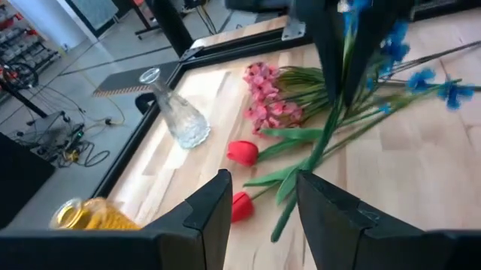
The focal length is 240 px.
A grasp on the red flower at (x=243, y=150) requires a jaw opening of about 4.5 cm.
The distance of the yellow vase at (x=89, y=214) from the red flower at (x=243, y=150) is about 21.3 cm.
From the lens, the yellow vase at (x=89, y=214) is about 29.9 cm away.
